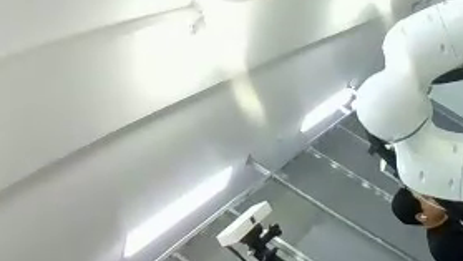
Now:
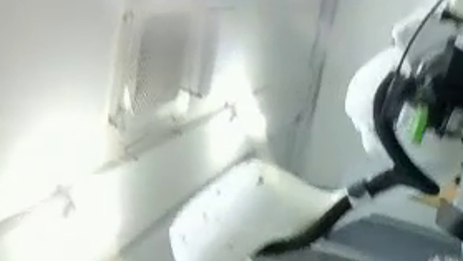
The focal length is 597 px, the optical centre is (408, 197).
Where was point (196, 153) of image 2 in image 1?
[321, 8]
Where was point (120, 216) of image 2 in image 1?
[238, 46]
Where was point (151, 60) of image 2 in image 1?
out of view
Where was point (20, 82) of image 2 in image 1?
out of view
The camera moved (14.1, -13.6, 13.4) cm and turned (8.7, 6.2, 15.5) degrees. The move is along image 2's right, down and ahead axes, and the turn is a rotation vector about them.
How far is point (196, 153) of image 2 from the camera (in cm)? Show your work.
In image 1: (321, 8)
Lens distortion: too large to triangulate
Depth ≈ 368.9 cm
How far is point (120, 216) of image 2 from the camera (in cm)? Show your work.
In image 1: (238, 46)
Lens distortion: too large to triangulate
Depth ≈ 287.4 cm
